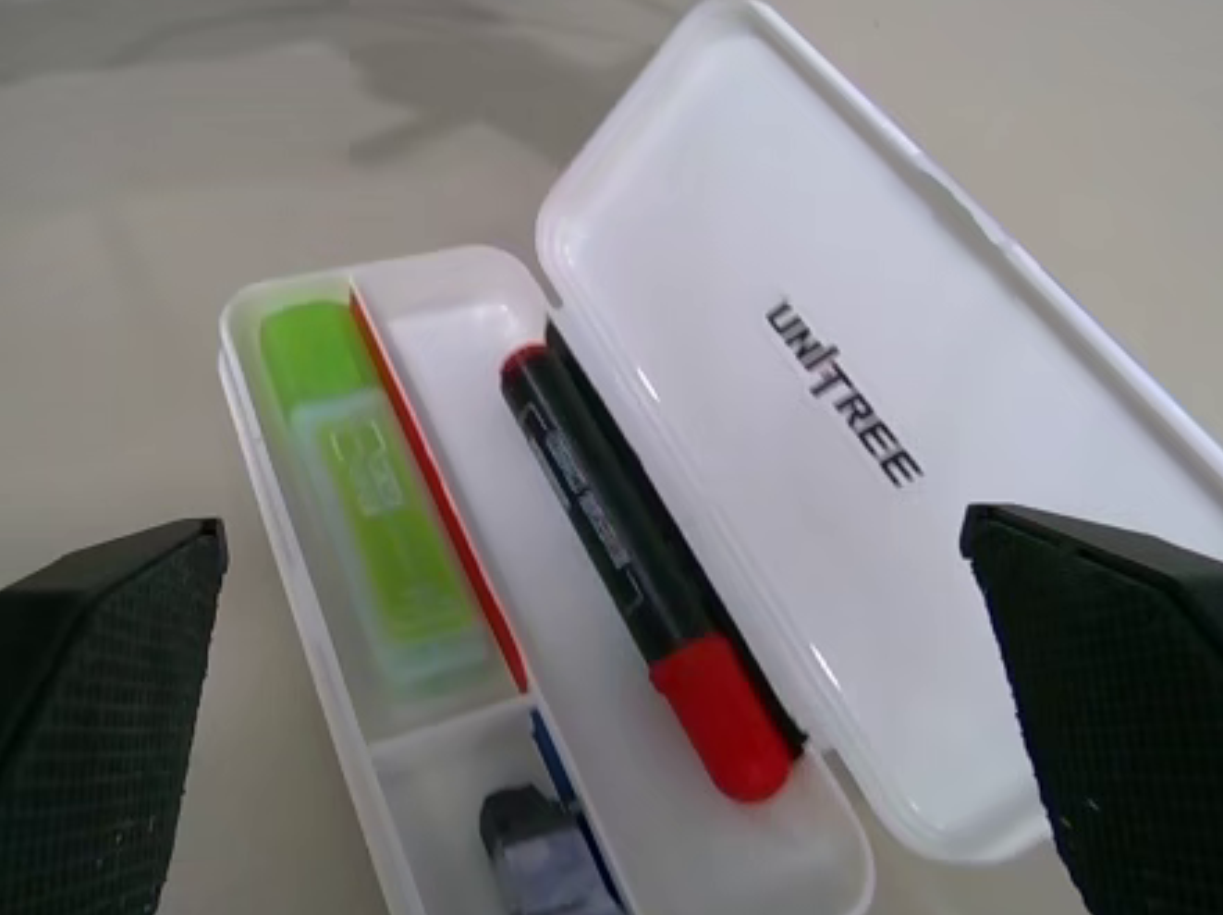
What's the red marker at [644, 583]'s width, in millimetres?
15 mm.
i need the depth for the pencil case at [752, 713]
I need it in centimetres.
21.6 cm.
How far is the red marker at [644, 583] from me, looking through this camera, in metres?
0.235 m.
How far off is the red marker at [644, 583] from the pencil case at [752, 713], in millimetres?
36 mm.
